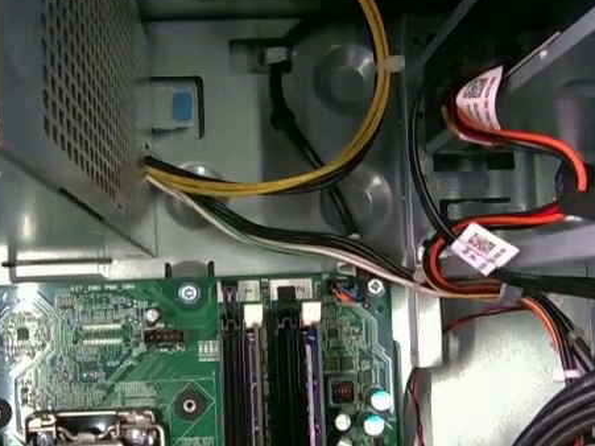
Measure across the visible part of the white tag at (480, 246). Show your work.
Real size ≈ 1.3 cm
Endpoints: (462, 233), (504, 264)
Size in the image = √((504 − 462)² + (264 − 233)²) = 52 px
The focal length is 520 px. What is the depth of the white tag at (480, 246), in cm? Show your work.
Distance from the camera = focal length × real size / size in the image = 520 × 1.3 / 52 = 13.0 cm
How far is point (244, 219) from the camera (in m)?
0.20
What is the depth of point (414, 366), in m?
0.21
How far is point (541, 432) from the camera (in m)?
0.16
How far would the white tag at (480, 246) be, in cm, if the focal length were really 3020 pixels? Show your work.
Distance from the camera = focal length × real size / size in the image = 3020 × 1.3 / 52 = 75.5 cm
